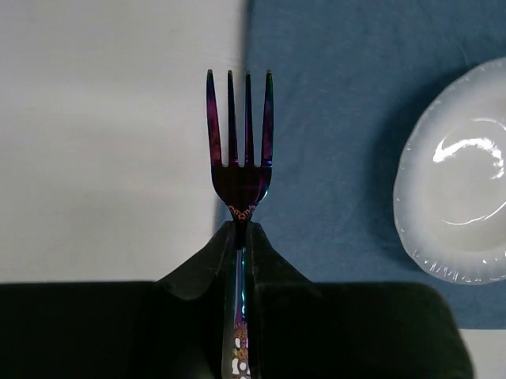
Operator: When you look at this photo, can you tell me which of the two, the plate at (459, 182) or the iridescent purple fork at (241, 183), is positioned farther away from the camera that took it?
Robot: I'd go with the plate.
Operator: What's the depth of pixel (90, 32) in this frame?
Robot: Roughly 22.5 cm.
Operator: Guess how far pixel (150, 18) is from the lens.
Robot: 22.9 cm, roughly.
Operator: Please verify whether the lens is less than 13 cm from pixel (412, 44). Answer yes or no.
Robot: No.
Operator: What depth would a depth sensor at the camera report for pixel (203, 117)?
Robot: Close to 25.5 cm.
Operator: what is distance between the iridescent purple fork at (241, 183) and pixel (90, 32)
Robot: 18.5 cm
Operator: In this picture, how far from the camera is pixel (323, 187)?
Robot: Depth: 28.6 cm.
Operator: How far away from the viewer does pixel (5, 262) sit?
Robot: 25.9 cm, roughly.
